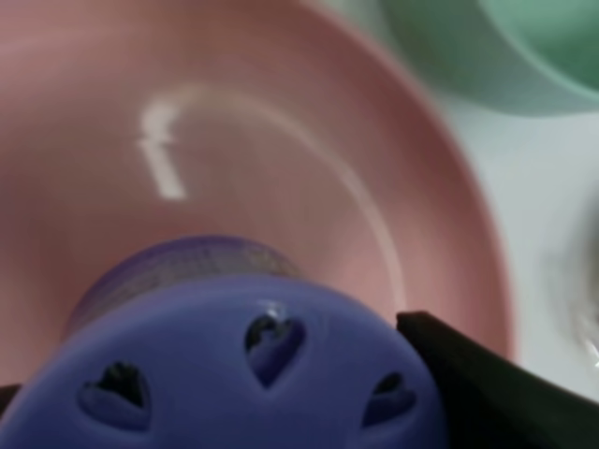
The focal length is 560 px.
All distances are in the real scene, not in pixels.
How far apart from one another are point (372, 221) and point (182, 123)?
0.064m

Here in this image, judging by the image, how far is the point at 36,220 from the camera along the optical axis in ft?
0.492

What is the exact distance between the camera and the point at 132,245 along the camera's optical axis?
156 millimetres

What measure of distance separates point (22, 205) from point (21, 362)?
0.137ft

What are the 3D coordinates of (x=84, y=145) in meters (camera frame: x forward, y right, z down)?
(0.152, -0.057, -0.022)

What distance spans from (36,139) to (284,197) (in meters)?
0.068

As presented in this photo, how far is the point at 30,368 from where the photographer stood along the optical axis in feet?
0.496

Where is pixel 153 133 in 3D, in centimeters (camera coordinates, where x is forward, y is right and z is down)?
(15.6, -4.0, -2.6)

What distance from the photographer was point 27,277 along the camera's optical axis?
15.0cm

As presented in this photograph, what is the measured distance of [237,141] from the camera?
161 mm

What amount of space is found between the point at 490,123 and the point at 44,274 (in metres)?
0.141

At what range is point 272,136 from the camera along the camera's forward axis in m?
0.164

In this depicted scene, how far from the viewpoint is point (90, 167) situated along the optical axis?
15.2cm

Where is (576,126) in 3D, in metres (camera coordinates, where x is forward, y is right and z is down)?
(0.191, 0.093, -0.034)

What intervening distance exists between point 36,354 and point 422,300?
112mm

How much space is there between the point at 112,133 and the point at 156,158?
0.51 inches

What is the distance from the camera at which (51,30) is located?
5.81 inches

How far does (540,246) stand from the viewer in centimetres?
19.0
